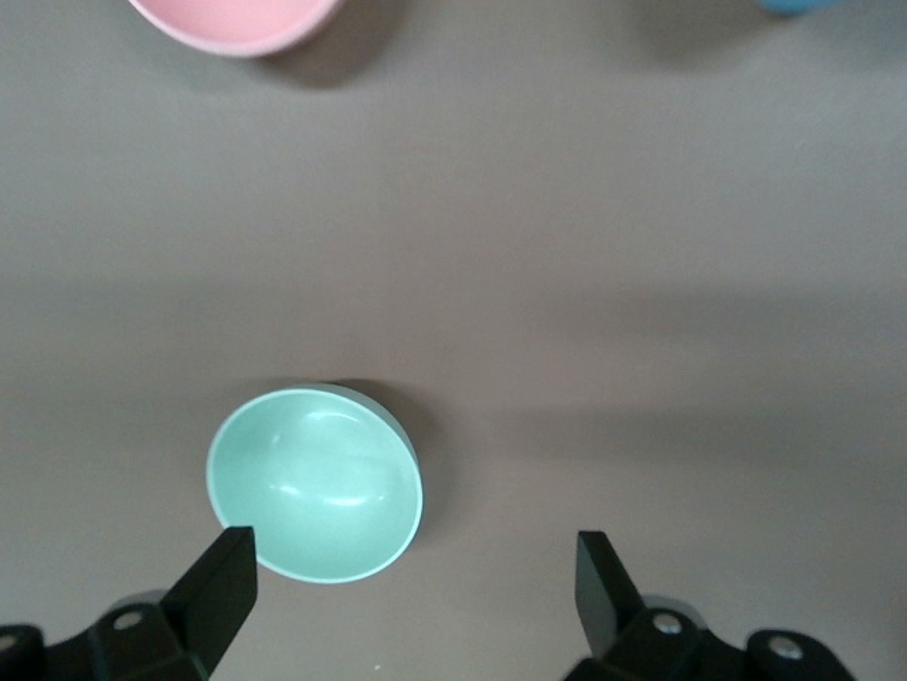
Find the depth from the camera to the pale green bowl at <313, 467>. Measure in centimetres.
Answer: 38.6 cm
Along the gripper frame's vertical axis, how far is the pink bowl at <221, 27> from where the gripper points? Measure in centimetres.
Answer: 21.3 cm up
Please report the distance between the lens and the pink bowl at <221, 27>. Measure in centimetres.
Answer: 29.2 cm
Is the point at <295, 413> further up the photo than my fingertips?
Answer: yes
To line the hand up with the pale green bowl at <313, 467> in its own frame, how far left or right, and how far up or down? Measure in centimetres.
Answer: 8.8 cm left / 5.4 cm down
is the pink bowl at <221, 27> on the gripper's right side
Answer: no
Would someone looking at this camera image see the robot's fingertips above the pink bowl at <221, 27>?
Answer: no
